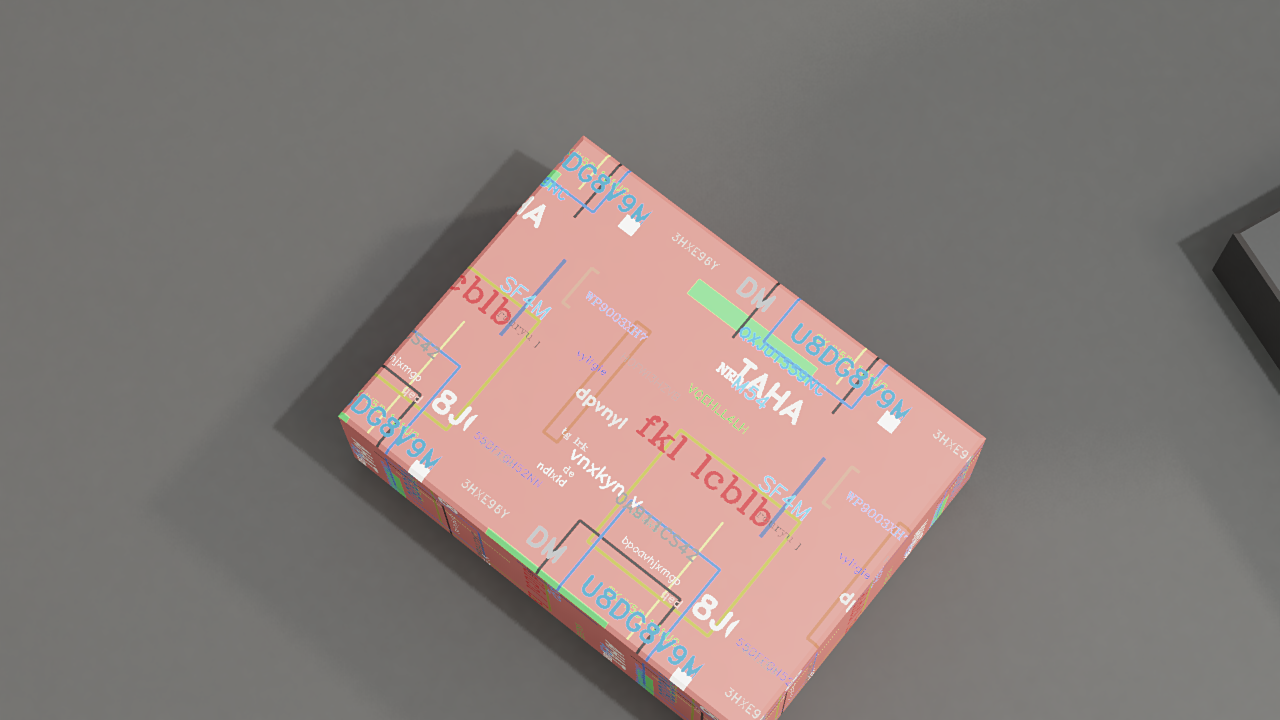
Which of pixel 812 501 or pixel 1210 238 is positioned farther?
pixel 1210 238

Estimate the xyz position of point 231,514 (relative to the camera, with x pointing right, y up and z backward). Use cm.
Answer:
(-7.3, -2.8, -48.8)

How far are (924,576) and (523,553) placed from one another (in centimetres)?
7.5

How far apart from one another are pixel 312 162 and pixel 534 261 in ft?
0.19

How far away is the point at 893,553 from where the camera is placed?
1.501ft

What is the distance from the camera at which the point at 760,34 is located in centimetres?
51.5

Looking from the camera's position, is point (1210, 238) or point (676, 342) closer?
point (676, 342)

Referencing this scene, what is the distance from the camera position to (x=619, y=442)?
0.46 m

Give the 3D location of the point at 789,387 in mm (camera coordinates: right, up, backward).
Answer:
(25, -5, -465)

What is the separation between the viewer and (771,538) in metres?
0.46

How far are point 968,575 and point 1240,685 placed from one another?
0.166ft

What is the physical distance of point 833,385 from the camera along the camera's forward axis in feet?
1.53

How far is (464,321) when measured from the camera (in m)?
0.47

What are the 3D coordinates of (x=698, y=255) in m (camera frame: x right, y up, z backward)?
(0.010, 0.018, -0.473)

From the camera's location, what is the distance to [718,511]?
459 mm

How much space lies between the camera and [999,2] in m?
0.52

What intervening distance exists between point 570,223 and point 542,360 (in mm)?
25

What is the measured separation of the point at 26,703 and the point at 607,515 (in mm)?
109

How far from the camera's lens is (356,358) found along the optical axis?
0.50 meters

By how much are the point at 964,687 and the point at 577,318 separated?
0.306 feet
